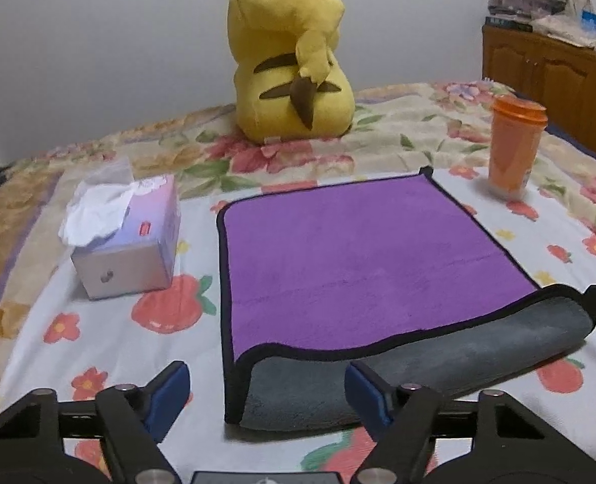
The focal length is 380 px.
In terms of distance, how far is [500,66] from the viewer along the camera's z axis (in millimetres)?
1575

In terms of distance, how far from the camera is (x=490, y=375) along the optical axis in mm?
229

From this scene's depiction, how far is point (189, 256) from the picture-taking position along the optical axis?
0.38 metres

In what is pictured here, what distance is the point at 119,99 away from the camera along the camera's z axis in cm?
145.7

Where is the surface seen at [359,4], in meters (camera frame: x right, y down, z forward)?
(0.299, -1.099, 1.467)

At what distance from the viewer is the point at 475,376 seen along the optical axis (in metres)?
0.23

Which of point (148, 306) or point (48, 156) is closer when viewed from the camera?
point (148, 306)

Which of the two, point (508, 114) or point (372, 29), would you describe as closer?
point (508, 114)

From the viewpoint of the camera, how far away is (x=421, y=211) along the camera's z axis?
1.416 ft

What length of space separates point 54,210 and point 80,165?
203 millimetres

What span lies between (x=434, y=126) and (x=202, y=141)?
501 millimetres

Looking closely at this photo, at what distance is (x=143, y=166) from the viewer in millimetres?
689

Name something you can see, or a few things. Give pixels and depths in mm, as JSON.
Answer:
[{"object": "flowered bedsheet", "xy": [28, 336], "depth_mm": 282}, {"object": "purple towel", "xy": [366, 266], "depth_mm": 351}, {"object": "tissue box", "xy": [129, 246], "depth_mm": 312}, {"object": "Pikachu plush", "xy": [291, 49], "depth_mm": 623}, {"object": "soft roll", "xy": [417, 362], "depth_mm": 241}]

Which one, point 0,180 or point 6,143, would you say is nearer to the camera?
point 0,180

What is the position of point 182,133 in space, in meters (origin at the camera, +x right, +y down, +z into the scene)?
(-0.261, -0.256, 0.817)

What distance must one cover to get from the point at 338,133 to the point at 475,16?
155.7 cm

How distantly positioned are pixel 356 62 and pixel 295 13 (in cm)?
119.7

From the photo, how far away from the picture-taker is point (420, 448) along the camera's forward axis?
6.7cm
